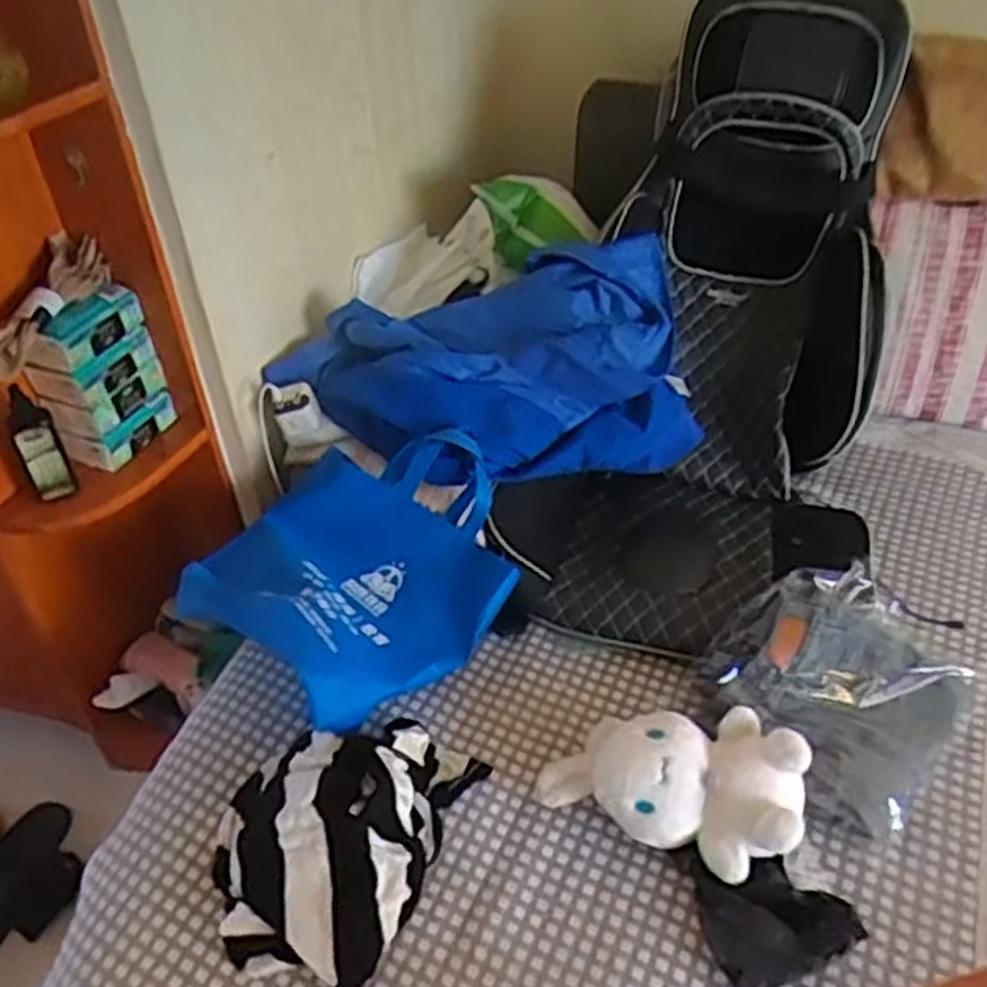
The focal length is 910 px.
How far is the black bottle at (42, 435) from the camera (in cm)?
129.6
